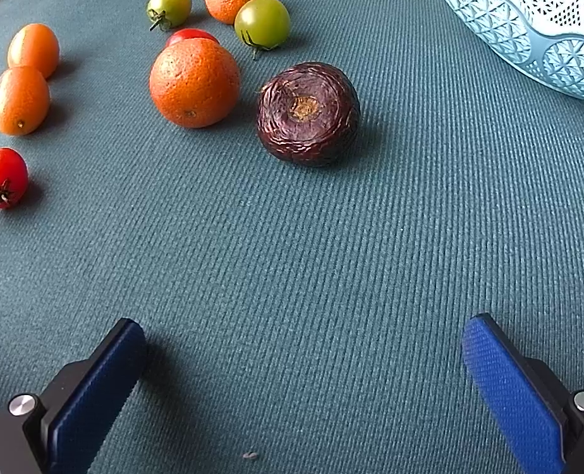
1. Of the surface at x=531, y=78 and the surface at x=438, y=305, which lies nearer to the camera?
The surface at x=438, y=305, I think.
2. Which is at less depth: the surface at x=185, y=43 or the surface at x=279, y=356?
Going with the surface at x=279, y=356.
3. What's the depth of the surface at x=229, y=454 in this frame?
The depth is 3.8 in.
